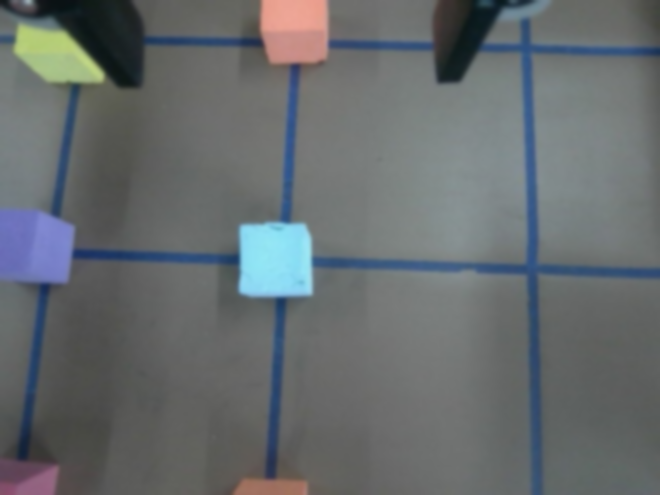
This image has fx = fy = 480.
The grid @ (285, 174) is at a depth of 19.3 inches.
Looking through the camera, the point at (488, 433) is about 17.4 inches away.
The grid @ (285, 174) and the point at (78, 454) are 13.1 inches apart.
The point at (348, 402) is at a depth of 17.7 inches.
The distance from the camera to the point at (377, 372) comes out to 17.9 inches.
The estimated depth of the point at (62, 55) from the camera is 18.2 inches.
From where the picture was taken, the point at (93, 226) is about 19.2 inches away.
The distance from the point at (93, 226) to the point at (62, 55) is 6.6 inches.
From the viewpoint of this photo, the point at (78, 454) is 17.7 inches away.
